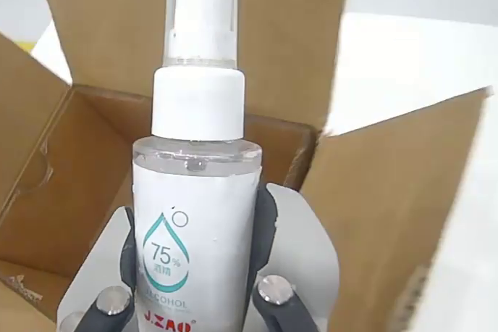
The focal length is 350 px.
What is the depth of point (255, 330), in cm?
8.0
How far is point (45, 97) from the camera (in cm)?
39.2
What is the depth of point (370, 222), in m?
0.19
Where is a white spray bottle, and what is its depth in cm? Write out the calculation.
Location: (196, 172)
Opposite edges: (133, 183), (258, 183)
Apparent span = 258 - 133 = 125 px
Actual span ~ 3.4 cm
Depth = focal length * actual span / apparent span = 350 * 3.4 / 125 = 9.5 cm
